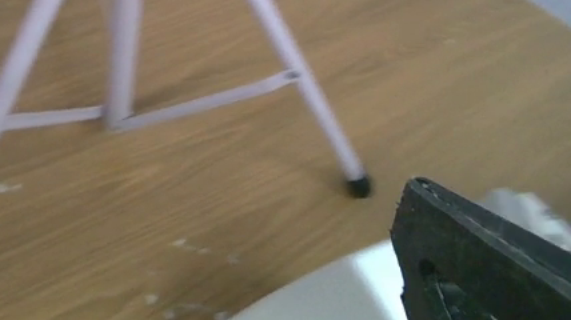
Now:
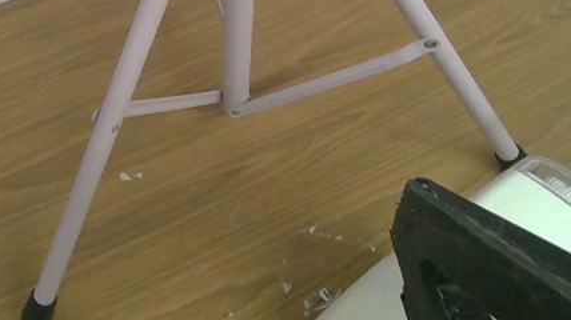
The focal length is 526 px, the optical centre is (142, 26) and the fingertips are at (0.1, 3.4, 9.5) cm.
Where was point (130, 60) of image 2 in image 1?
[11, 74]
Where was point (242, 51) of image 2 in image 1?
[124, 70]
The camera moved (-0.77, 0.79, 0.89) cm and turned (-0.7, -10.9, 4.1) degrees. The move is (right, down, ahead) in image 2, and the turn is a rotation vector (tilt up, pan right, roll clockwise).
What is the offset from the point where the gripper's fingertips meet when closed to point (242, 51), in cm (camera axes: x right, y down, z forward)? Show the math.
Match in image 1: (124, 70)
Lens distortion: small
Corrected for the turn = (124, 70) rotated by (0.7, 10.9, -4.1) degrees = (228, 62)
Disparity in x = 228 - 242 = -14 px
Pixels from centre = 228 - 142 = 86 px
Depth = (focal length · move right - pixels from centre · move ahead) / disparity = (526 · (-0.77) - 86 · 0.89) / (-14) = (-405.02 - 76.54) / (-14) = -481.56 / (-14) = 34.4 cm
Right of the camera = (x - centre x) · depth / focal length = (242 - 142) · 34.4 / 526 = 6.5 cm
Down from the camera = (y - centre y) · depth / focal length = (51 - 26) · 34.4 / 526 = 1.6 cm
From the fingertips = (right, down, depth) - fingertips = (6.5, 1.6, 34.4) - (0.1, 3.4, 9.5) = (6.4, -1.8, 24.9) cm
Between the fingers? no
